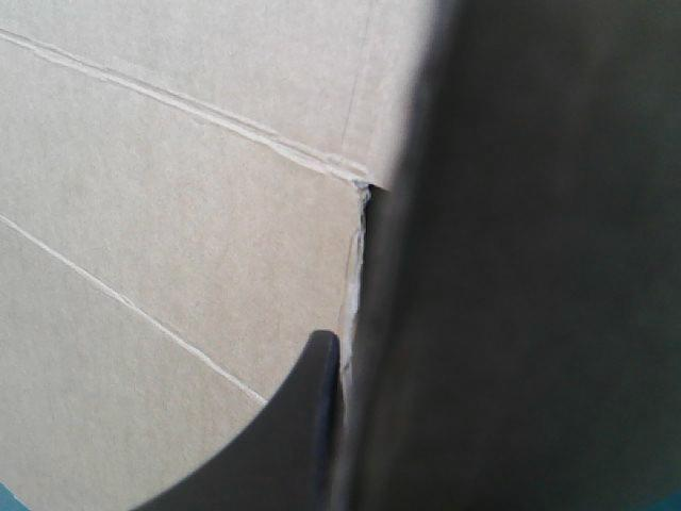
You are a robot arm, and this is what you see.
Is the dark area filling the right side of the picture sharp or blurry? The dark area on the right is blurry and out of focus.
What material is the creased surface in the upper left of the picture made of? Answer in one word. Cardboard
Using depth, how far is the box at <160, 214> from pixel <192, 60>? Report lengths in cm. 6.8
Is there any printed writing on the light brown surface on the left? No, the surface on the left has no printed writing on it.
